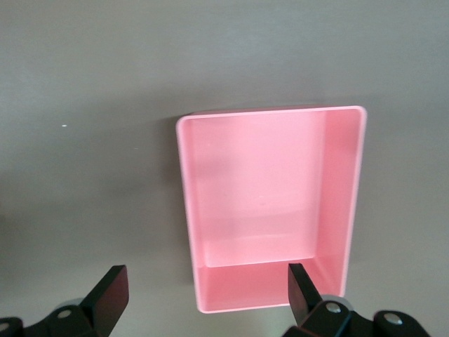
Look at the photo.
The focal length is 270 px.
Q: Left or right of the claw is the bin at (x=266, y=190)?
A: Right.
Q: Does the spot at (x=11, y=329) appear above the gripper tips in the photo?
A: No.
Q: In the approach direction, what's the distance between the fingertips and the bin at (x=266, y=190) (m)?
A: 0.32 meters.
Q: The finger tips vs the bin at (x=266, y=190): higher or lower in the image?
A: Lower.
